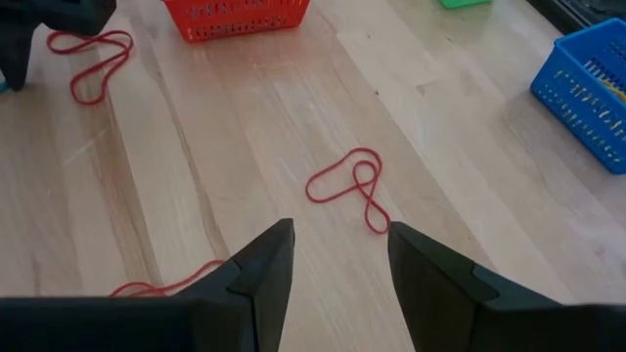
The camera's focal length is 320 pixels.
Question: Compute the up-down displacement of the red basket @ [207, 19] from the gripper's pointing axis in the end effector's frame. Use a full sentence.
Answer: In the end effector frame, the vertical misalignment between the approach axis and the red basket @ [207, 19] is 3.6 in up.

Question: Compute the up-down displacement of the blue basket @ [579, 106] from the gripper's pointing axis in the end effector's frame. Use a full sentence.
Answer: In the end effector frame, the vertical misalignment between the approach axis and the blue basket @ [579, 106] is 0.5 in up.

Question: Would the gripper have to move left or right to meet the red basket @ [207, 19]? Use a full sentence.
Answer: For alignment with the red basket @ [207, 19], the direction of travel is left.

Question: Estimate how much forward motion is left before the fingertips come level with the blue basket @ [579, 106]. Use a full sentence.
Answer: The forward offset of the blue basket @ [579, 106] from the gripper's fingertips along the gripper's pointing direction is 8.7 in.

Question: Which side would I find the blue basket @ [579, 106] on relative to my fingers, left or right? Use a full sentence.
Answer: Measured against the claw, the blue basket @ [579, 106] lies right.

